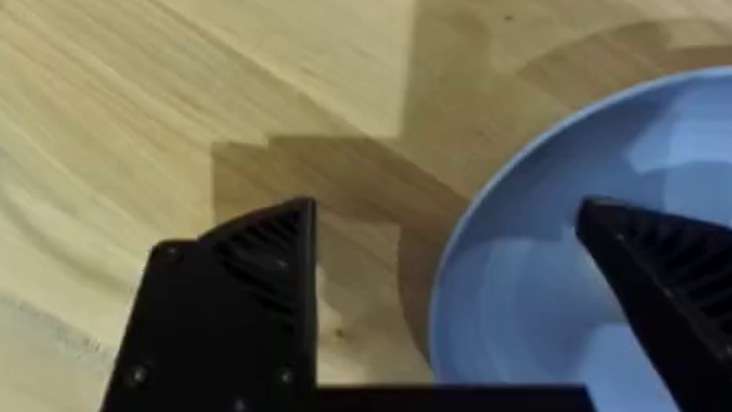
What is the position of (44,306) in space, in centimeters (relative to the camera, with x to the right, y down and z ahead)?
(-13.4, 4.2, 23.7)

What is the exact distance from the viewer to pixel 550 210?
218 mm

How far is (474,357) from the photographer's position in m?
0.237

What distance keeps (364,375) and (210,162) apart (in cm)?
10.9

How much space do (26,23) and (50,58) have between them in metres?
0.014

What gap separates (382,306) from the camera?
9.29 inches

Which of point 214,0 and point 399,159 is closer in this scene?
point 214,0

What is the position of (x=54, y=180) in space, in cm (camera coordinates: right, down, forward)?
(-11.9, -1.0, 21.6)

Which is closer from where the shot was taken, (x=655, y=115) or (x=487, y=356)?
(x=655, y=115)

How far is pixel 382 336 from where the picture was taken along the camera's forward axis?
24.2 cm

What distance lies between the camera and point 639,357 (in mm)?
242

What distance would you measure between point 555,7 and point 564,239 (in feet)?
0.271

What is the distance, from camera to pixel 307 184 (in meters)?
0.216

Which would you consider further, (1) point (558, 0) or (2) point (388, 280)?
(2) point (388, 280)

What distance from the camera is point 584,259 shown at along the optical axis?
0.226 meters

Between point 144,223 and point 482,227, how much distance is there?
127mm

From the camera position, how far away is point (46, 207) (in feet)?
0.723

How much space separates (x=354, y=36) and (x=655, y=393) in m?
0.184

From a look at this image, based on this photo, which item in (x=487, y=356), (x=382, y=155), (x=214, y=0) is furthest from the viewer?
(x=487, y=356)

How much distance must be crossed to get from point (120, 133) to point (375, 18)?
10.1 cm

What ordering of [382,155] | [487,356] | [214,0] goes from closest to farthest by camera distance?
1. [214,0]
2. [382,155]
3. [487,356]

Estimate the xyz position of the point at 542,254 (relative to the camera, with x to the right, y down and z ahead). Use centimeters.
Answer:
(6.5, 1.8, 22.5)

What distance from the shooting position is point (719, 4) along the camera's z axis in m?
0.194
